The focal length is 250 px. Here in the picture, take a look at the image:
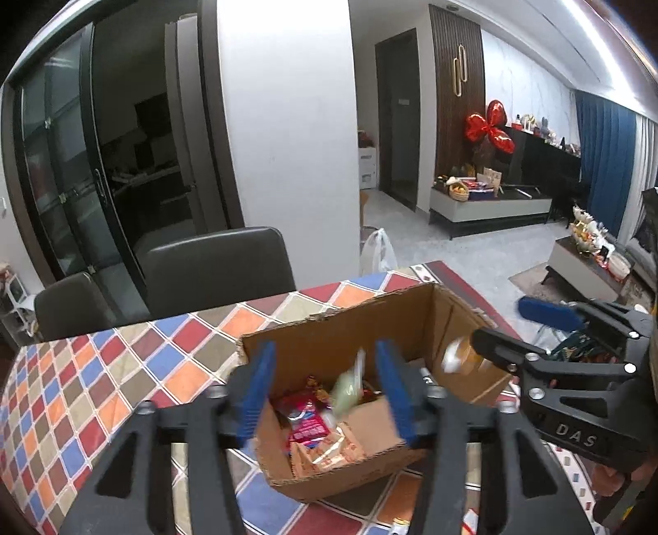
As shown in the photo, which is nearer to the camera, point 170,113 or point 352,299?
point 352,299

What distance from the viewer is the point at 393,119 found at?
8.315 feet

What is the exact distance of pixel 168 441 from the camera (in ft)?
0.209

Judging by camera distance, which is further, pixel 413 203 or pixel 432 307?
pixel 413 203

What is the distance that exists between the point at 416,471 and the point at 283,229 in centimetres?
116.4

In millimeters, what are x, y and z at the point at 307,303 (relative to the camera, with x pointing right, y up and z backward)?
(-35, -45, -479)

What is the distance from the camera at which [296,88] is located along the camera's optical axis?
85.6cm

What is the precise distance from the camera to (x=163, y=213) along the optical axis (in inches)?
103.46

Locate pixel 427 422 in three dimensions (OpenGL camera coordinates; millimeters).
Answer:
(34, -48, -71)

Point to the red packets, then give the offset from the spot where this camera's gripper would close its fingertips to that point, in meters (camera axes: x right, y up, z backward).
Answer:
(304, 419), offset (-0.024, -0.129, -0.133)

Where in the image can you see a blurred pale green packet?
(349, 387)

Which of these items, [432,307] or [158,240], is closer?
[432,307]

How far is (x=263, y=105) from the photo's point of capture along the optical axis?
0.865 metres

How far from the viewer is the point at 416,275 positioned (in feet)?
1.734

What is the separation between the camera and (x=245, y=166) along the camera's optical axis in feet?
3.290

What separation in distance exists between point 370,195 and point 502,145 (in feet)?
5.837

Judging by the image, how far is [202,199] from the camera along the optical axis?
1228mm

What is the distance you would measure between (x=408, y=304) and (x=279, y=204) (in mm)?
1010

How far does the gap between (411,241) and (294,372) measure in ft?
6.607
